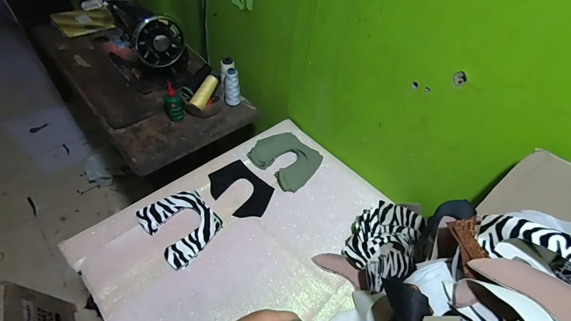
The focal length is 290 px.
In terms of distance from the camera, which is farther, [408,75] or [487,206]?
[408,75]

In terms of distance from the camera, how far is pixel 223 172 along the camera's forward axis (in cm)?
71.8

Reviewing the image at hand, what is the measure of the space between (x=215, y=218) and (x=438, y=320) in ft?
1.46

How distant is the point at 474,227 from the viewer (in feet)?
1.54

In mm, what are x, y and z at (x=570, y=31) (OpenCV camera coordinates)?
(351, -159, 361)

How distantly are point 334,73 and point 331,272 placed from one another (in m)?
0.43

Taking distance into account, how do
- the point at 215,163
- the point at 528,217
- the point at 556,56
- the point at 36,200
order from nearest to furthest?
the point at 556,56
the point at 528,217
the point at 215,163
the point at 36,200

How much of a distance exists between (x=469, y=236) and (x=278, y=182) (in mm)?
405

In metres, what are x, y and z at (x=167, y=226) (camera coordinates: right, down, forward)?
(-0.250, 0.140, 0.620)

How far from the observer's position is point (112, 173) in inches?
57.43

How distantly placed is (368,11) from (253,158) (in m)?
0.41

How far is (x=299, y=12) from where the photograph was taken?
655mm

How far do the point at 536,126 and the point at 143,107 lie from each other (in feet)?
2.86

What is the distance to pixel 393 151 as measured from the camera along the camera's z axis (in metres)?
0.65

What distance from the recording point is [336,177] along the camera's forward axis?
2.473ft

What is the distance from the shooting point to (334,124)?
0.77m

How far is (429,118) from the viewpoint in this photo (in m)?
0.55

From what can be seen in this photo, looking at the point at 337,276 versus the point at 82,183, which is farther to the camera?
the point at 82,183

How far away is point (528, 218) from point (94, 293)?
2.429 feet

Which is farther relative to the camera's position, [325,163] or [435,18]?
[325,163]

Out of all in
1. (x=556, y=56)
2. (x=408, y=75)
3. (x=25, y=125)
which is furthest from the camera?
(x=25, y=125)

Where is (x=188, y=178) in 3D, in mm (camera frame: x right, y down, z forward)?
(-231, 42, 696)

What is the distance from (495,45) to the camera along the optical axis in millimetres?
419
